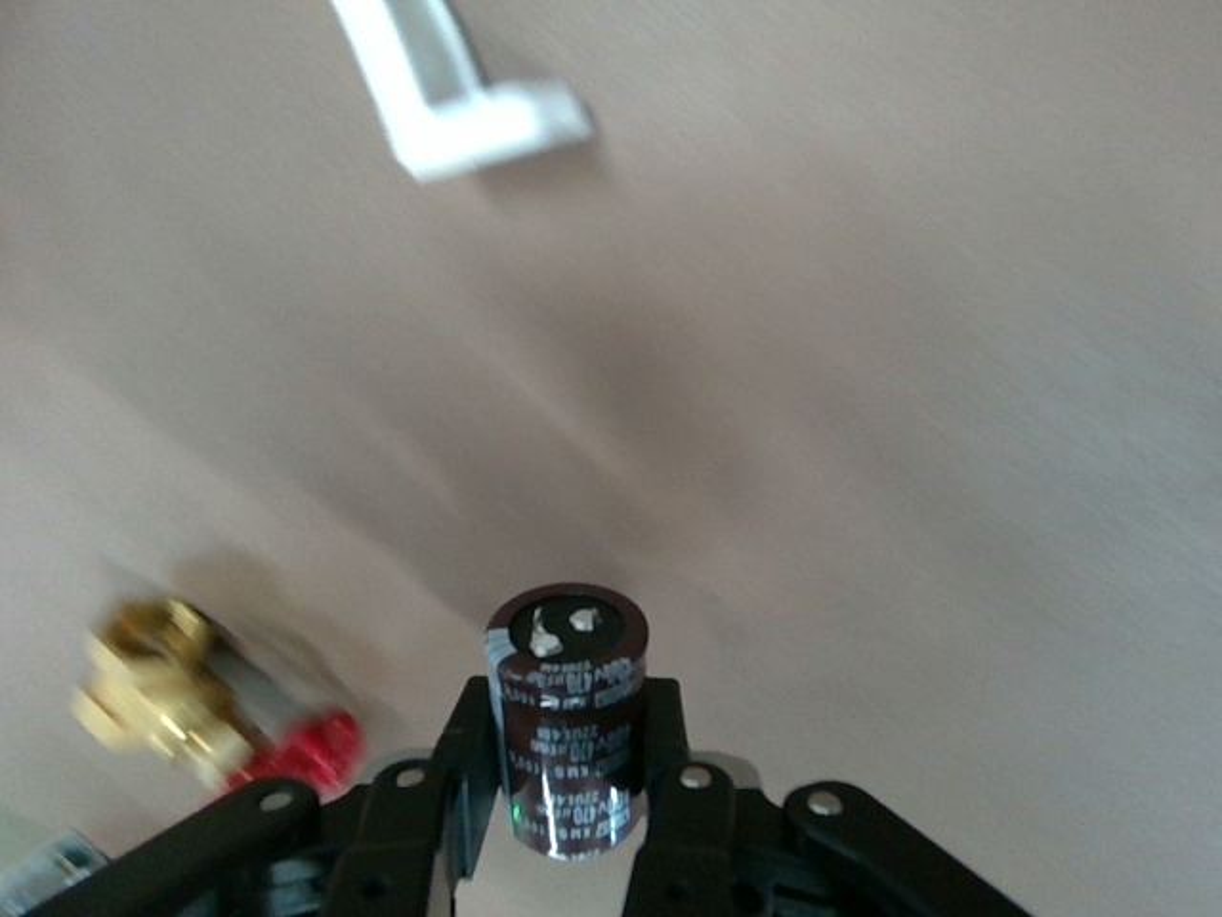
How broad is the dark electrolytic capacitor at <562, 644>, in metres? 0.025 metres
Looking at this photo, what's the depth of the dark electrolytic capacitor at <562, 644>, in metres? 0.131 metres
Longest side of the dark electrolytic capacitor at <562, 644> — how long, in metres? 0.052 metres
